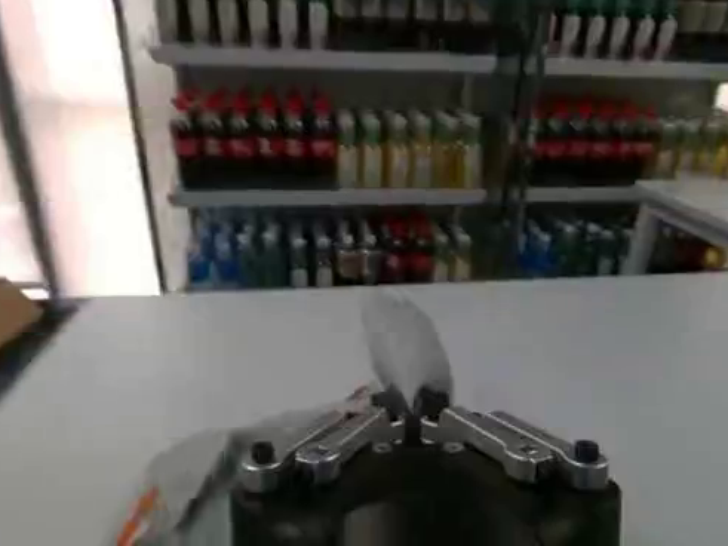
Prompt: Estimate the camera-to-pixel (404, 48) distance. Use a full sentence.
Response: Pixel (404, 48) appears at a camera distance of 1.31 m.

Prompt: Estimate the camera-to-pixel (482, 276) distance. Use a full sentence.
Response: Pixel (482, 276) appears at a camera distance of 1.49 m.

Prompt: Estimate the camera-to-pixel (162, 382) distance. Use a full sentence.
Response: Pixel (162, 382) appears at a camera distance of 0.48 m.

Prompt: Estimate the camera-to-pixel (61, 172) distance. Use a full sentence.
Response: Pixel (61, 172) appears at a camera distance of 1.88 m.

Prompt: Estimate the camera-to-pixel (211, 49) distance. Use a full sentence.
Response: Pixel (211, 49) appears at a camera distance of 1.22 m.

